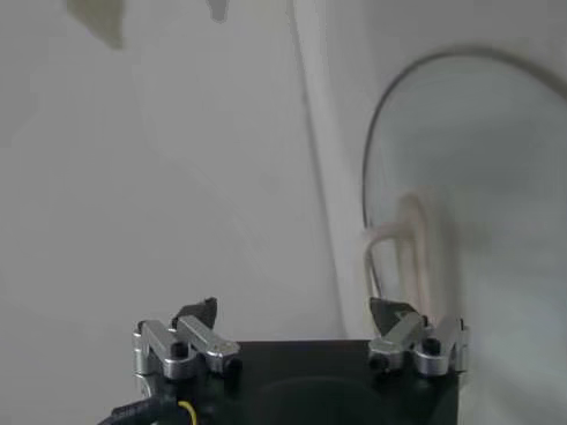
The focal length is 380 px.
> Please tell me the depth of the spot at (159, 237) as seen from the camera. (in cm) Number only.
52
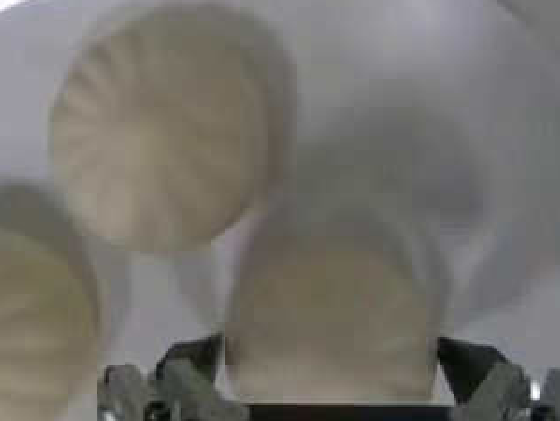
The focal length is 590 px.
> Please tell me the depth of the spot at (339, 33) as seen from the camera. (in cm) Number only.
22
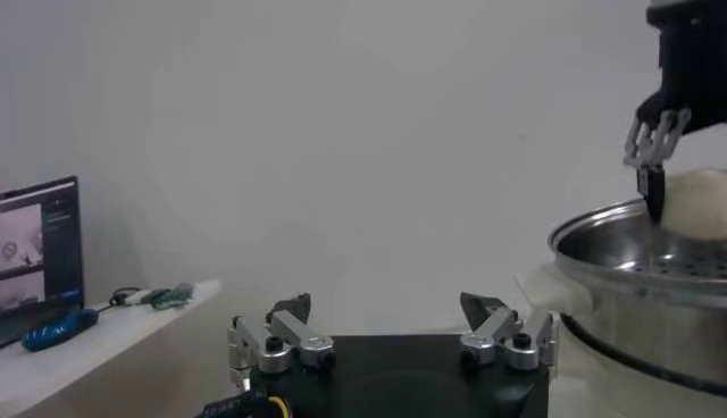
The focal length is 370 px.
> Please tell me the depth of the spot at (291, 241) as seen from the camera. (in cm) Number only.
71
